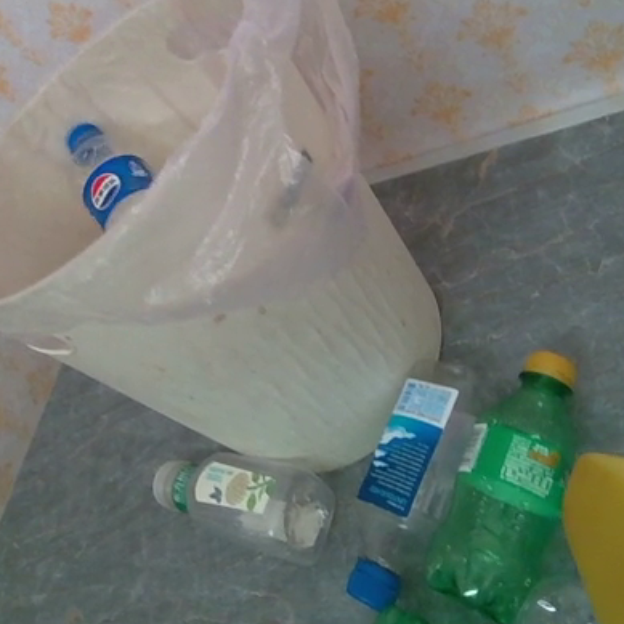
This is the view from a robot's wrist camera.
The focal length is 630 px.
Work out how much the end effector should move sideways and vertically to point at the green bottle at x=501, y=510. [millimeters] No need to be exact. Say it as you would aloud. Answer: Right by one hundred forty-one millimetres, then down by two hundred fifteen millimetres
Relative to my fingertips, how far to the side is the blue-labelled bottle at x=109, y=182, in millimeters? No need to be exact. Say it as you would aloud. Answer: Left by one hundred seven millimetres
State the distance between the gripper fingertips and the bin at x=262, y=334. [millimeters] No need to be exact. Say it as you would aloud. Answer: Two hundred sixty-three millimetres
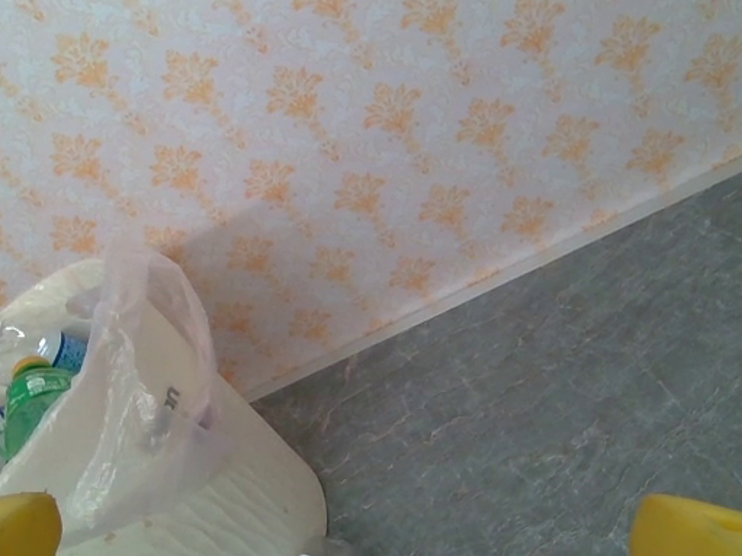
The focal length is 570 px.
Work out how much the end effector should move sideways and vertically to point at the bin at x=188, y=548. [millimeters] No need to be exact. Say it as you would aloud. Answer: Left by one hundred thirteen millimetres, then down by two hundred fifty-seven millimetres
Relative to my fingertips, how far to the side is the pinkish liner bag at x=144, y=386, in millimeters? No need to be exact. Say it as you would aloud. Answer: Left by one hundred twenty-one millimetres
